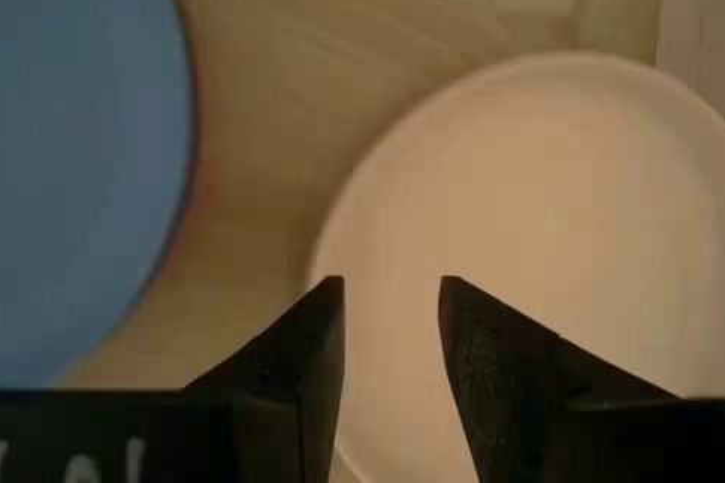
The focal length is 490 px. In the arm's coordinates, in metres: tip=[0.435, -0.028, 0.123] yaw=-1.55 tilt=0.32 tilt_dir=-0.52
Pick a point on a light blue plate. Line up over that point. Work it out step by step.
Light blue plate: at (35, 106)
Going straight down, the gripper lands at: (352, 255)
Error right in the image ≈ -0.106 m
Error up in the image ≈ 0.053 m
Image right, in the arm's axes = (cos(yaw), sin(yaw)) = (cos(-1.55), sin(-1.55)) = (0.021, -1.000)
Image up, in the arm's axes = (-sin(yaw), cos(yaw)) = (1.000, 0.021)
Move = error right * image right + error up * image up = -0.106 * (0.021, -1.000) + 0.053 * (1.000, 0.021) = (0.051, 0.107) m
New position = tip + move = (0.435, -0.028) + (0.051, 0.107) = (0.486, 0.079) m
Distance to move = sqrt(0.051^2 + 0.107^2) = 0.119 m
Lined up already (within 0.02 m)? 0.119 >= 0.02, so no
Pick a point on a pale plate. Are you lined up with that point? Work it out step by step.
Pale plate: at (559, 186)
Going straight down, the gripper lands at: (352, 255)
Error right in the image ≈ 0.090 m
Error up in the image ≈ 0.025 m
Image right, in the arm's axes = (cos(yaw), sin(yaw)) = (cos(-1.55), sin(-1.55)) = (0.021, -1.000)
Image up, in the arm's axes = (-sin(yaw), cos(yaw)) = (1.000, 0.021)
Move = error right * image right + error up * image up = 0.090 * (0.021, -1.000) + 0.025 * (1.000, 0.021) = (0.027, -0.089) m
New position = tip + move = (0.435, -0.028) + (0.027, -0.089) = (0.462, -0.117) m
Distance to move = sqrt(0.027^2 + (-0.089)^2) = 0.093 m
Lined up (within 0.02 m)? 0.093 >= 0.02, so no
